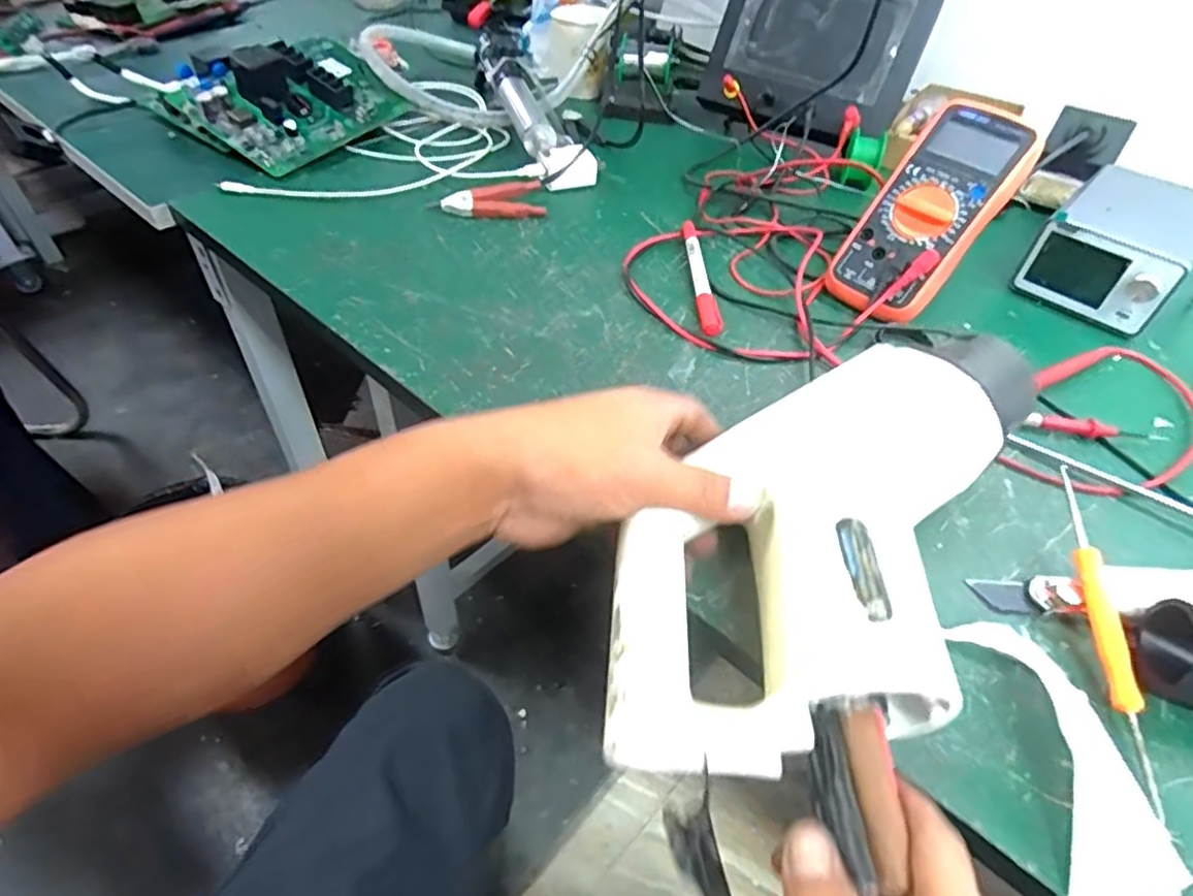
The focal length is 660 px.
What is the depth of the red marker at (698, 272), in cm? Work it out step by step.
Opposite edges: (685, 221), (715, 337)
Physical size parallel to the image plane: about 9.4 cm
Size in the image = sqrt((715 - 685)^2 + (337 - 221)^2) = 120 px
Depth = focal length * physical size / size in the image = 660 * 9.4 / 120 = 51.7 cm
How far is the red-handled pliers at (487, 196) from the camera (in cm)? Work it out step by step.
Opposite edges: (443, 198), (539, 189)
Physical size parallel to the image plane: about 8.5 cm
Size in the image = sqrt((539 - 443)^2 + (198 - 189)^2) = 96 px
Depth = focal length * physical size / size in the image = 660 * 8.5 / 96 = 58.4 cm
